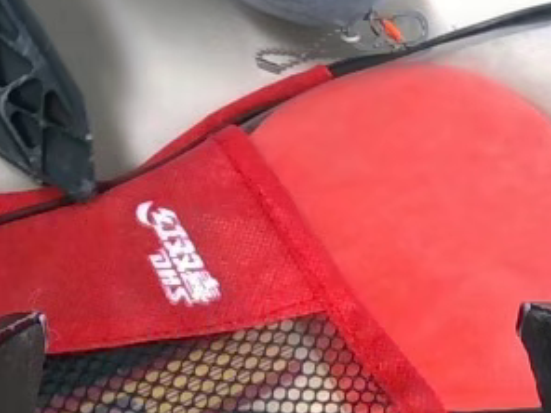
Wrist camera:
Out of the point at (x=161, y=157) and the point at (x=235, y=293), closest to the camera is the point at (x=235, y=293).
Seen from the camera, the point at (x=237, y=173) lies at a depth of 226 millimeters.
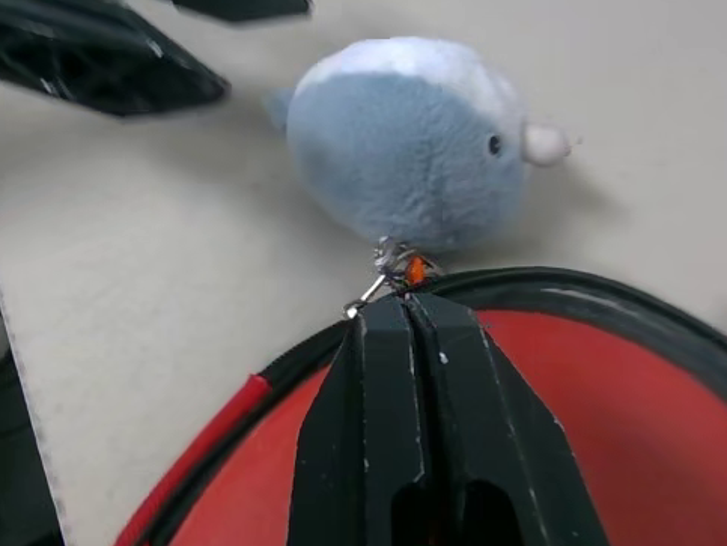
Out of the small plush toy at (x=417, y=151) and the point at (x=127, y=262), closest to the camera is the small plush toy at (x=417, y=151).
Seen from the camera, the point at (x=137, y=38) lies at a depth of 134 millimeters.
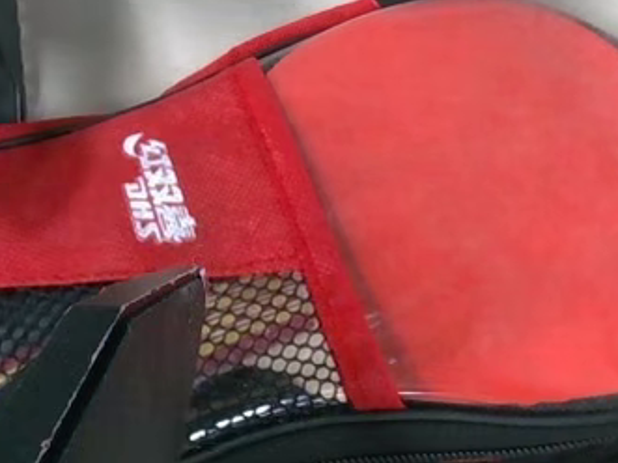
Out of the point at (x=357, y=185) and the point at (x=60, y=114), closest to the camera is the point at (x=357, y=185).
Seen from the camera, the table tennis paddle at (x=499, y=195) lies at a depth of 205 millimeters.
